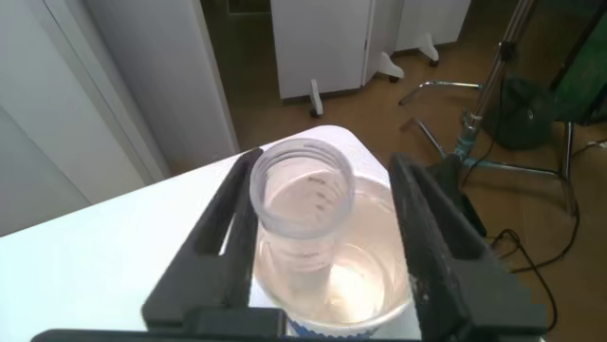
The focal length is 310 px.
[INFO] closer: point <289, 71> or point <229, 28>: point <289, 71>
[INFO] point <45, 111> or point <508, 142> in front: point <45, 111>
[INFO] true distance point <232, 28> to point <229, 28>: 0.02 m
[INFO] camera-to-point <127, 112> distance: 0.76 m
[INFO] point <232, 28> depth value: 2.03 m
